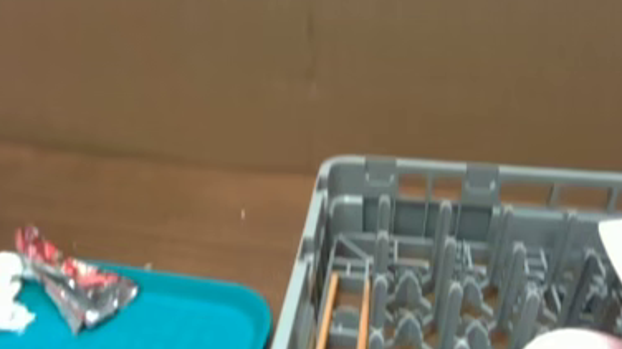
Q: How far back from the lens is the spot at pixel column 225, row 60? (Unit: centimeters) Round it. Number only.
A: 65
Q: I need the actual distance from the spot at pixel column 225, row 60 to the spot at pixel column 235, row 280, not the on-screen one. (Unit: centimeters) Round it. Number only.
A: 27
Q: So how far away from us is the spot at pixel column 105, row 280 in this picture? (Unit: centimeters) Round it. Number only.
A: 48
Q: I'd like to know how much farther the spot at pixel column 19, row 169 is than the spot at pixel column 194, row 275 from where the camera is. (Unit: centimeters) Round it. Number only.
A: 19
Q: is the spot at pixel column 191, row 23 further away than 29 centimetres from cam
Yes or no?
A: yes
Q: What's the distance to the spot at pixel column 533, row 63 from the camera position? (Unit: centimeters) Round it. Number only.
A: 57
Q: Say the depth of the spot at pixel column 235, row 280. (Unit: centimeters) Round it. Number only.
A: 52
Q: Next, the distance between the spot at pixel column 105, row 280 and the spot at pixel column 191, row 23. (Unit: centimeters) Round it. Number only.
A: 31
